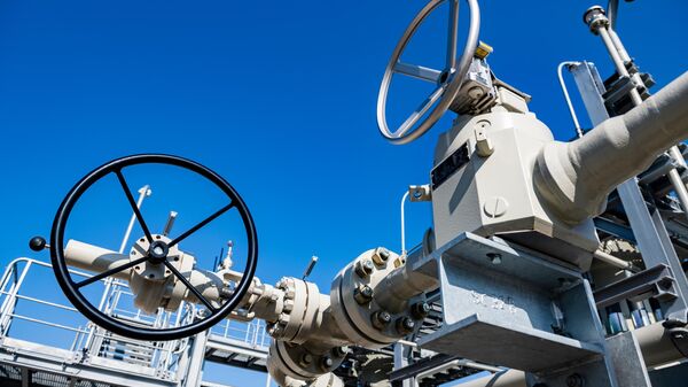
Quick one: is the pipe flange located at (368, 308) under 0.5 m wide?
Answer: yes
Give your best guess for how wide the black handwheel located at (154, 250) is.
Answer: 0.49 m
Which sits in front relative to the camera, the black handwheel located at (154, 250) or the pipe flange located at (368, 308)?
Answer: the black handwheel
